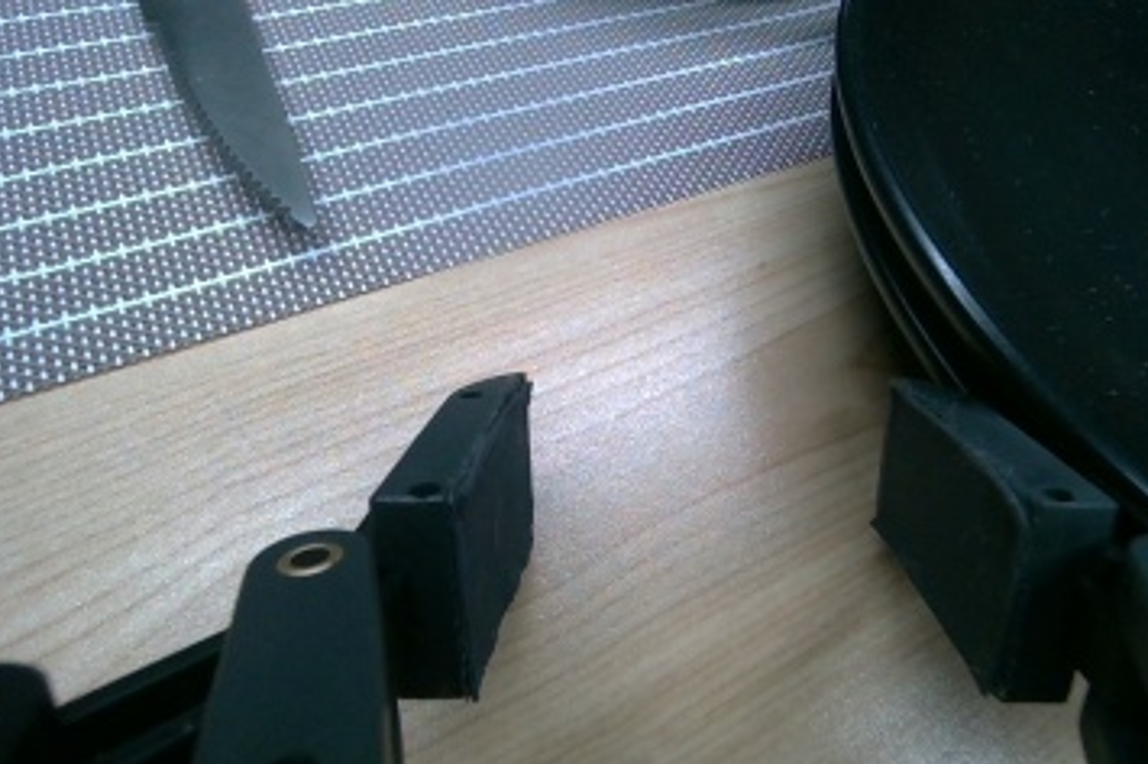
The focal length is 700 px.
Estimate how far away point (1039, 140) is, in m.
0.139
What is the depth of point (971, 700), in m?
0.103
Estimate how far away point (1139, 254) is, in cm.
12.7
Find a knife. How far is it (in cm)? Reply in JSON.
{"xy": [244, 79], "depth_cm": 14.4}
